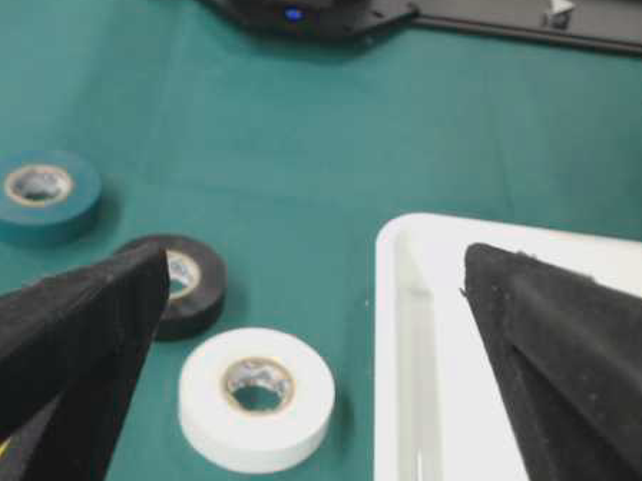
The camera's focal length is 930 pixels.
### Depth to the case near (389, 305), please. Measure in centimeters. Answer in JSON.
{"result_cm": 47.9}

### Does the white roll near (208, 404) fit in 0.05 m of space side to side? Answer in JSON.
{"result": false}

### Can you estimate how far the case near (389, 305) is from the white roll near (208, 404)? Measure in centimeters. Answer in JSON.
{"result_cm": 10.5}

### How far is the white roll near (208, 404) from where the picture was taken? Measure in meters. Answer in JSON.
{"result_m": 0.442}

